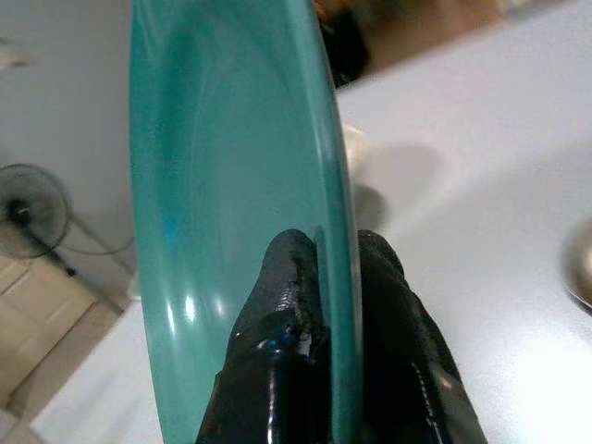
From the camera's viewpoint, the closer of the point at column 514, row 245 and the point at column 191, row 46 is the point at column 191, row 46.
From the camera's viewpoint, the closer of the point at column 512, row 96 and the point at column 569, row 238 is the point at column 569, row 238.
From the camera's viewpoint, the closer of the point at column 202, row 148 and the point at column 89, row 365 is the point at column 202, row 148.
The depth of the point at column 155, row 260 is 214 millimetres.
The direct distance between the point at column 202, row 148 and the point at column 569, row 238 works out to 251 millimetres.
